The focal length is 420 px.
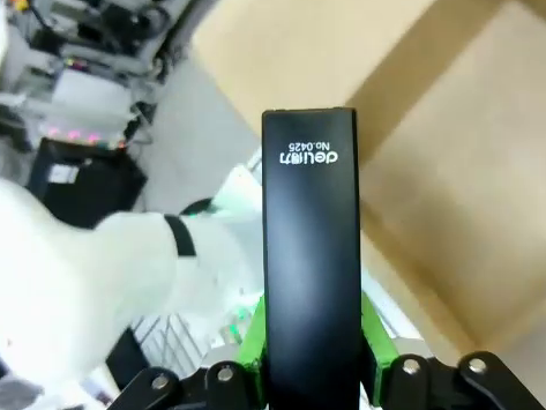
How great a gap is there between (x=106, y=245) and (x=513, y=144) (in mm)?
339

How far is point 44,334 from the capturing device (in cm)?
26.2

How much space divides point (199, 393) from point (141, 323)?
0.716m

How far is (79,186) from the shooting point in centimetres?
171.9

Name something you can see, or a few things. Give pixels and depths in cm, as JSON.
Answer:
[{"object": "black stapler", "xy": [311, 240], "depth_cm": 11.4}, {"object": "open cardboard box", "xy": [499, 180], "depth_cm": 28.7}]

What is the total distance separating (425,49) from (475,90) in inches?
2.38

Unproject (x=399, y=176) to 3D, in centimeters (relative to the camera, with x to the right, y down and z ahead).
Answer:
(10.5, -2.4, 33.6)

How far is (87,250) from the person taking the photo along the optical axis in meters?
0.311

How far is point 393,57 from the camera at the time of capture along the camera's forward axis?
26.4cm

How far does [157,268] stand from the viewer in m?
0.390

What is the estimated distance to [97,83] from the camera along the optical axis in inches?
72.77

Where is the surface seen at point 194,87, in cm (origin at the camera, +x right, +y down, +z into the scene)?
(-33.8, -50.4, 173.7)

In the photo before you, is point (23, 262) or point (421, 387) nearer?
point (421, 387)

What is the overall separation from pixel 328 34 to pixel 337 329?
23.8 centimetres

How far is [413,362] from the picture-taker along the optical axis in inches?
3.92

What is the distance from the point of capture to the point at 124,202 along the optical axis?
1940mm

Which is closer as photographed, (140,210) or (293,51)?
(293,51)

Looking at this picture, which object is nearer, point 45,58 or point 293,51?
point 293,51
